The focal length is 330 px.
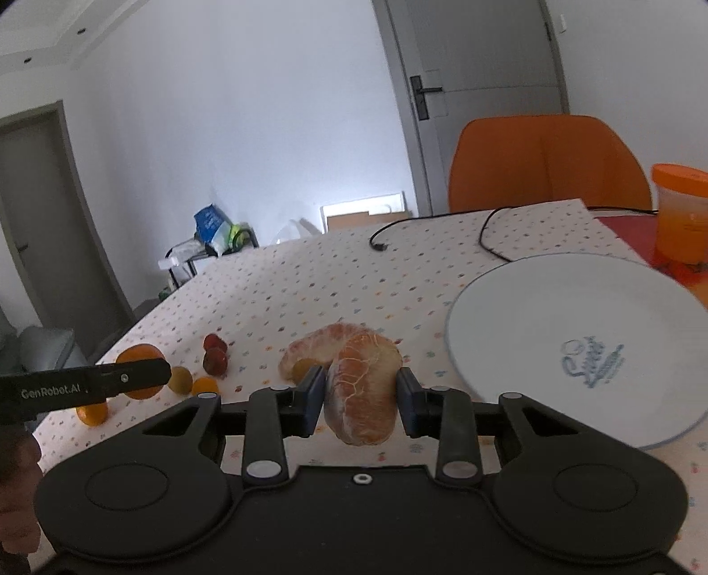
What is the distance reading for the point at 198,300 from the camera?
1.525ft

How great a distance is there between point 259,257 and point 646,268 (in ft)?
1.840

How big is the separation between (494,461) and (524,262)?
17.6 centimetres

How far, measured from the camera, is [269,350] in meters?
0.306

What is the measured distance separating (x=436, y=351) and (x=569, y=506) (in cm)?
21.2

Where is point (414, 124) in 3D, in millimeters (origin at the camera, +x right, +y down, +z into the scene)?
(292, -799, 1487)

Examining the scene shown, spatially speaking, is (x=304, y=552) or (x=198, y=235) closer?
(x=304, y=552)

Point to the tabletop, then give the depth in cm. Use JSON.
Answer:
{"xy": [309, 284], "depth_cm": 41.4}

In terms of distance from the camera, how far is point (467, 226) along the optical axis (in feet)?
1.542

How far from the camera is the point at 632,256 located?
0.279m

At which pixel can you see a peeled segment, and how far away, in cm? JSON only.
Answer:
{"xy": [363, 387], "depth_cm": 11.4}

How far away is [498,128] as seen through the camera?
630mm

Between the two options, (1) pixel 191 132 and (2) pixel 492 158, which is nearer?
(2) pixel 492 158

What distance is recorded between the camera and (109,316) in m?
2.181

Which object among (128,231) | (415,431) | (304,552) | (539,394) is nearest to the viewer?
(304,552)

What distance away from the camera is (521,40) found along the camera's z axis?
1143mm

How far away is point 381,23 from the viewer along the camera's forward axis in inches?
49.71

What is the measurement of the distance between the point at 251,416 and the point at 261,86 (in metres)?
1.925

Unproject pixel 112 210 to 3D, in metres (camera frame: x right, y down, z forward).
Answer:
(-1.962, -0.626, 2.145)

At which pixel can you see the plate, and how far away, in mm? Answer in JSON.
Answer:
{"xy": [577, 311], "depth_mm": 227}
